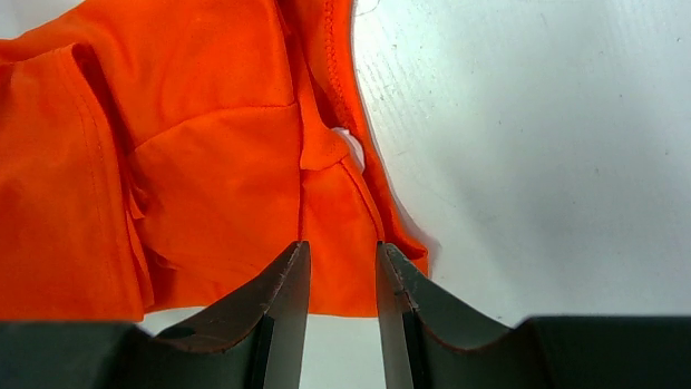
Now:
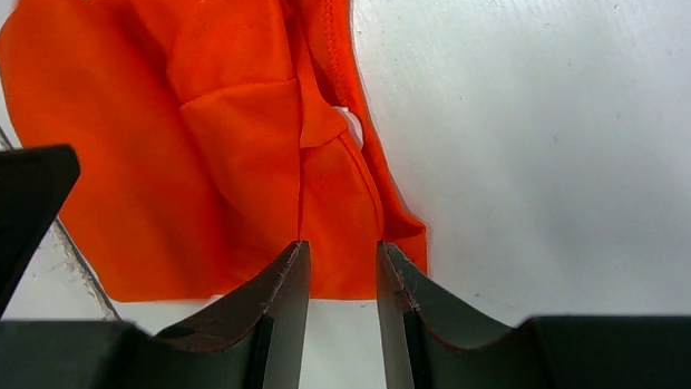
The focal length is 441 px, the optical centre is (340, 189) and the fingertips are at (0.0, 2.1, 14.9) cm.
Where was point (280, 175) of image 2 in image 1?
[280, 198]
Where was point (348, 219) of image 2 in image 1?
[348, 241]
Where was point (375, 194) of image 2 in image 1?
[376, 217]
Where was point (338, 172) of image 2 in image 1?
[339, 195]
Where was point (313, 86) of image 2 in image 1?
[313, 109]
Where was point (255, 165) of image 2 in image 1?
[254, 188]
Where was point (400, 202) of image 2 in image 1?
[402, 224]
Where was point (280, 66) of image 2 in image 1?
[281, 90]
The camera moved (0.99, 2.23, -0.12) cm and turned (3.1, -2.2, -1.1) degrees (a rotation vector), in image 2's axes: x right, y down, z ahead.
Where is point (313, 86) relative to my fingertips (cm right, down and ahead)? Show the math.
Match in image 1: (313, 109)
Lens distortion: small
Without the rotation = (313, 109) rotated by (-3.1, 2.2, 1.1) degrees = (331, 133)
Shift in y = 133 - 86 = 47 px
Pixels from centre = 133 - 189 = -56 px
Depth = (focal length * move down - pixels from centre * move ahead) / shift = (441 * 2.23 - (-56) * (-0.12)) / 47 = (983.43 - 6.72) / 47 = 976.71 / 47 = 20.8 cm
Right of the camera = (x - centre x) * depth / focal length = (313 - 340) * 20.8 / 441 = -1.3 cm
Down from the camera = (y - centre y) * depth / focal length = (86 - 189) * 20.8 / 441 = -4.9 cm
From the fingertips = (right, down, depth) - fingertips = (-1.3, -4.9, 20.8) - (0.0, 2.1, 14.9) = (-1.3, -7.0, 5.9) cm
Between the fingers? no
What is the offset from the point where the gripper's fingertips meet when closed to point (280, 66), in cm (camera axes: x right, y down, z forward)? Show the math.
Match in image 1: (281, 90)
Lens distortion: small
Without the rotation = (281, 90) rotated by (-3.1, 2.2, 1.1) degrees = (300, 114)
Shift in y = 114 - 66 = 48 px
Pixels from centre = 114 - 189 = -75 px
Depth = (focal length * move down - pixels from centre * move ahead) / shift = (441 * 2.23 - (-75) * (-0.12)) / 48 = (983.43 - 9) / 48 = 974.43 / 48 = 20.3 cm
Right of the camera = (x - centre x) * depth / focal length = (280 - 340) * 20.3 / 441 = -2.8 cm
Down from the camera = (y - centre y) * depth / focal length = (66 - 189) * 20.3 / 441 = -5.7 cm
From the fingertips = (right, down, depth) - fingertips = (-2.8, -5.7, 20.3) - (0.0, 2.1, 14.9) = (-2.8, -7.8, 5.4) cm
Between the fingers? no
